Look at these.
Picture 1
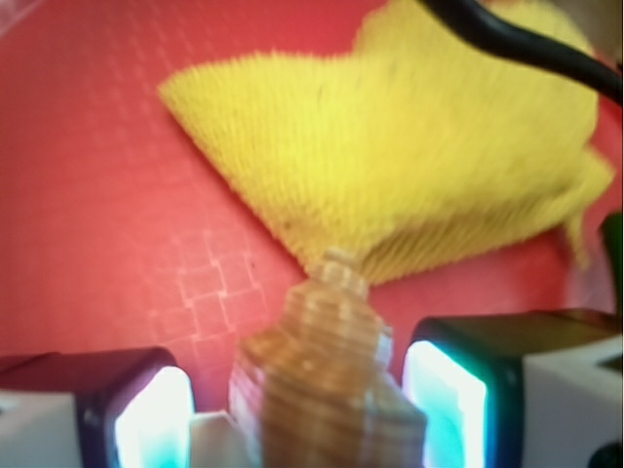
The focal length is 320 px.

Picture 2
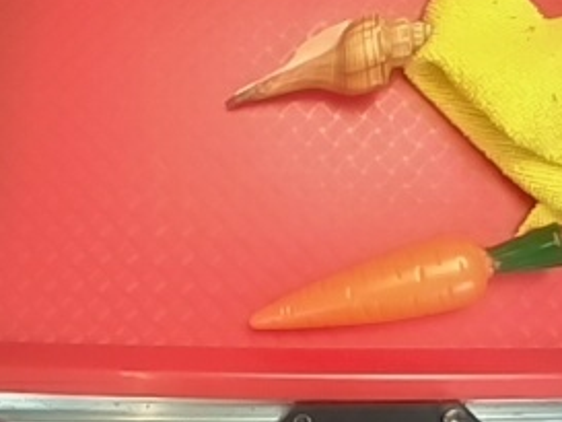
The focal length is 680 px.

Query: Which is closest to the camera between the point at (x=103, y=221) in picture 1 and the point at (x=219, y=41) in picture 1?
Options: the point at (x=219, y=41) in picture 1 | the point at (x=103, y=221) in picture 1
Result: the point at (x=103, y=221) in picture 1
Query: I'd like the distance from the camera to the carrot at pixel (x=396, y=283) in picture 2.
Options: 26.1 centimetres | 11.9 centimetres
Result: 26.1 centimetres
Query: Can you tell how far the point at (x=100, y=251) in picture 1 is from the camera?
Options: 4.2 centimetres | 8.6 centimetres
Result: 8.6 centimetres
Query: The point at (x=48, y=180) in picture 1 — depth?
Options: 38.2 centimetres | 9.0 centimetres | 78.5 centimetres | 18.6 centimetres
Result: 9.0 centimetres
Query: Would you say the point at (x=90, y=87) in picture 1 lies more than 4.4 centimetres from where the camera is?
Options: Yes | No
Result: Yes
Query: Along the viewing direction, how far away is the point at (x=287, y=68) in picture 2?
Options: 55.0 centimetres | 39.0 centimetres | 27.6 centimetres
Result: 27.6 centimetres
